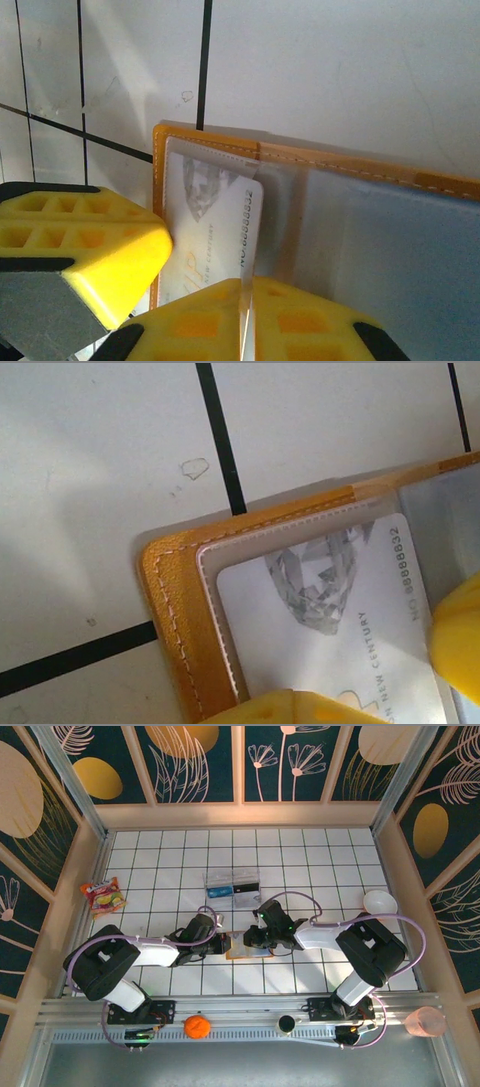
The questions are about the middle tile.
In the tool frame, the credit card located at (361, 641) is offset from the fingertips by 18 millimeters to the right, 6 millimeters up and 17 millimeters forward.
